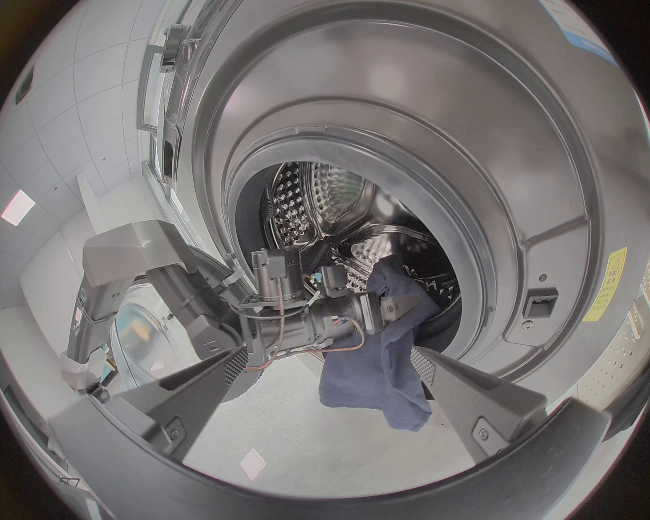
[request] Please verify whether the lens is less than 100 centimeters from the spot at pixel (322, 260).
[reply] Yes
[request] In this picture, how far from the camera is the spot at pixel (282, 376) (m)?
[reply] ~0.647 meters
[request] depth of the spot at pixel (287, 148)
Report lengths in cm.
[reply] ~10.3 centimeters
